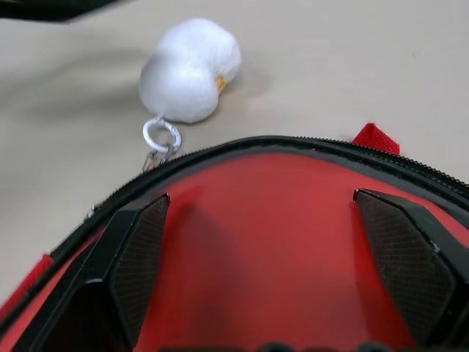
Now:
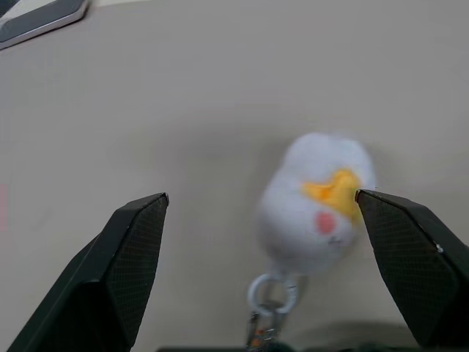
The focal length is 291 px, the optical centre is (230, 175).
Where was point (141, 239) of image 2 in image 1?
on the gripper
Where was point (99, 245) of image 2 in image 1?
on the gripper
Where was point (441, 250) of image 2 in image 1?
on the gripper
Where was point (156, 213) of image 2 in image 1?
on the gripper
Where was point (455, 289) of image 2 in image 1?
on the gripper
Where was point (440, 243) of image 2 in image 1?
on the gripper
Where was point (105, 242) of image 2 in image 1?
on the gripper
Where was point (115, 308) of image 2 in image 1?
on the gripper
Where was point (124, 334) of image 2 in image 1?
on the gripper
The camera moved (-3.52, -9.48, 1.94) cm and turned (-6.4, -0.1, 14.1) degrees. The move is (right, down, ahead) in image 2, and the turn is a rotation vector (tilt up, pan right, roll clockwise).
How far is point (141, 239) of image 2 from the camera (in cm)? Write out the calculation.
In image 1: it moves with the camera, so can't triangulate
Depth by eye ≈ 7.8 cm
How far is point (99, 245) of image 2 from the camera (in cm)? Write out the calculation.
In image 1: it moves with the camera, so can't triangulate
Depth by eye ≈ 6.7 cm
